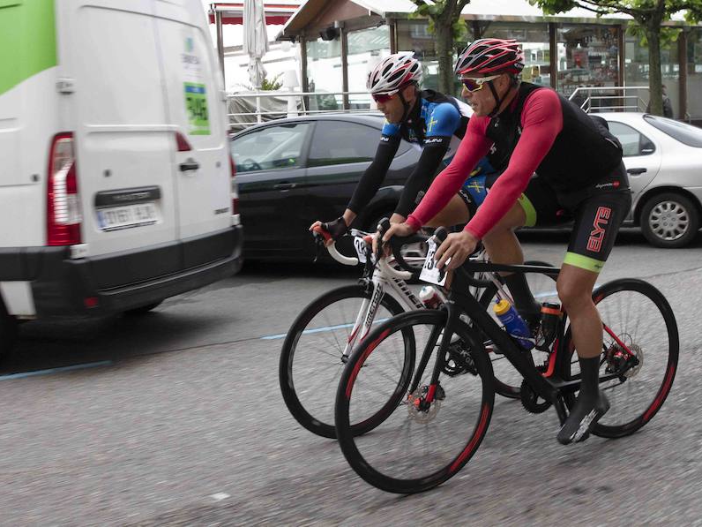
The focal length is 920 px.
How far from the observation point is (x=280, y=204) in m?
8.55

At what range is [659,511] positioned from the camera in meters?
3.33

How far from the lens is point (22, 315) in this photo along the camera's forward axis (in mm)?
5537

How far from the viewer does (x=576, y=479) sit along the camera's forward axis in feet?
12.0

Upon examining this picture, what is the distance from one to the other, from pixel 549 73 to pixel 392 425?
21.8 m

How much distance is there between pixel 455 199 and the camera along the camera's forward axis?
4.61 m

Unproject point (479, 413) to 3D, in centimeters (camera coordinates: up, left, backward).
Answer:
(-59, -50, -360)

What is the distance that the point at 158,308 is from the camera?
7.73 metres

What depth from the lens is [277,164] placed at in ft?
28.7

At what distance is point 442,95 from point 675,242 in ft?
20.2

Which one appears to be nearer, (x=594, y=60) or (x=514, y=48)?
(x=514, y=48)

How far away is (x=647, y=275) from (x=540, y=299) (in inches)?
176

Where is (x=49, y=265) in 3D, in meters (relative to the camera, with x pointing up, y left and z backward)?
(-0.01, 1.76, -5.37)

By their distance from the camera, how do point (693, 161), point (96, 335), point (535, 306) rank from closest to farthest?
point (535, 306) → point (96, 335) → point (693, 161)

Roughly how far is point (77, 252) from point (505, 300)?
265cm

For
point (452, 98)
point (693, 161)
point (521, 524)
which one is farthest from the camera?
point (693, 161)

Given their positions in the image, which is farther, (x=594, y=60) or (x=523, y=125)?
(x=594, y=60)

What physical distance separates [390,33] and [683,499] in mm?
19699

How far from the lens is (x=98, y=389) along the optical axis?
5.27m

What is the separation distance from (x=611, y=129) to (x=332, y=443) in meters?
7.44

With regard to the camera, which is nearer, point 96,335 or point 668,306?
point 668,306

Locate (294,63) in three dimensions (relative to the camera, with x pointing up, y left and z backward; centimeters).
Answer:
(617, 176, -2844)

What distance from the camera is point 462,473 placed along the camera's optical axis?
376 centimetres
